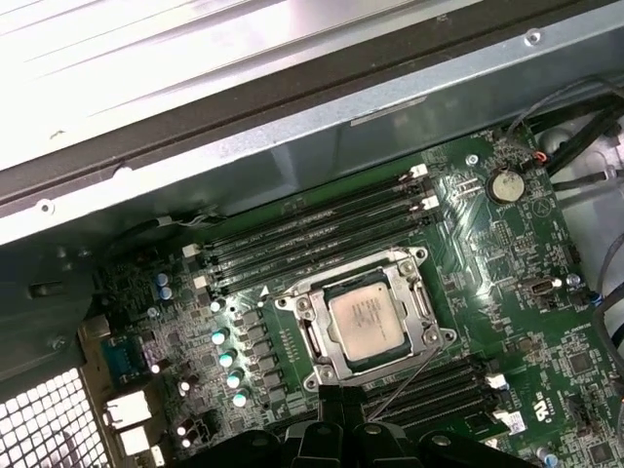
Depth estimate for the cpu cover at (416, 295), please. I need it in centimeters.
24.2 centimeters, roughly.

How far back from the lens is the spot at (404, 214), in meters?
Roughly 0.247 meters.

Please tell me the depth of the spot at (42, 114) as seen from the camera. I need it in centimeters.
The depth is 27.8 centimeters.

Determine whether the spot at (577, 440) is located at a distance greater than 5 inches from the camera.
Yes.

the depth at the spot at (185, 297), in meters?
I'd say 0.251 meters.

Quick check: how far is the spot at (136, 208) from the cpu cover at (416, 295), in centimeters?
approx 16.8 centimeters

